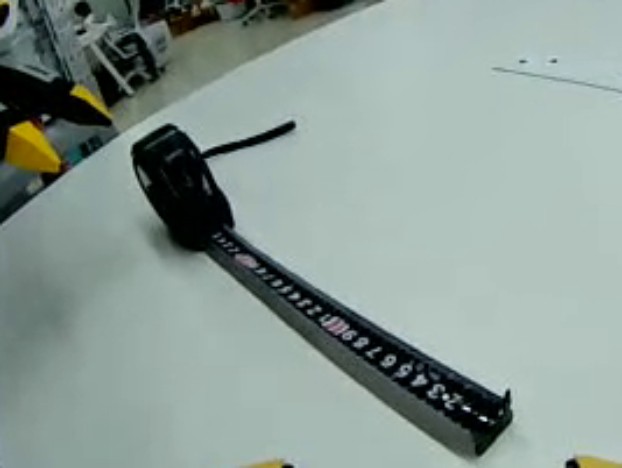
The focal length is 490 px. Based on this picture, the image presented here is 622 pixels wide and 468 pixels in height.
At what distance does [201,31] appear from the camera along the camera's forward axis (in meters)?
5.562

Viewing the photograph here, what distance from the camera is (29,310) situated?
1.331ft

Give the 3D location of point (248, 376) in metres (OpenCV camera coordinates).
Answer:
(-0.037, 0.077, 0.263)

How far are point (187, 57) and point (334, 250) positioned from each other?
4.818 meters

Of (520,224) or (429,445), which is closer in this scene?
(429,445)

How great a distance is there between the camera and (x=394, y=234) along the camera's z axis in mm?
314

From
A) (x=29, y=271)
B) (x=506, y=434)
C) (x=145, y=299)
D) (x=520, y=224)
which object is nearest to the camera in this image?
(x=506, y=434)

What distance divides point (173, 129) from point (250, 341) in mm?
181

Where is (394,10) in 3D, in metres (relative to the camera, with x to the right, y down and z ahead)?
(0.136, -0.408, 0.826)

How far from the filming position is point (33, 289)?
1.422ft

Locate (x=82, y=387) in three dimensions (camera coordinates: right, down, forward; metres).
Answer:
(-0.161, 0.100, 0.300)

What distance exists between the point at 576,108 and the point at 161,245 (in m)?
0.375

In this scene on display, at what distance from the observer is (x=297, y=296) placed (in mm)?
284

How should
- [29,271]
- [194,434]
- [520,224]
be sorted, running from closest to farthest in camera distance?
[194,434] → [520,224] → [29,271]

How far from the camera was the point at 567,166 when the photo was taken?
0.313 metres

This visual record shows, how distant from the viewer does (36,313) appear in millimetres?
398

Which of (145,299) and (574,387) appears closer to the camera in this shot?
(574,387)

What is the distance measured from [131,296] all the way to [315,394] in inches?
7.43

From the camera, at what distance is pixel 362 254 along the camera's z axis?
309mm

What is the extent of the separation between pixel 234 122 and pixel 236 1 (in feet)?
17.180

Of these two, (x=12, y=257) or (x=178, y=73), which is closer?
(x=12, y=257)

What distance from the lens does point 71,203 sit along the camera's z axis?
0.567 meters

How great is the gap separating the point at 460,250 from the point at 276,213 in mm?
155
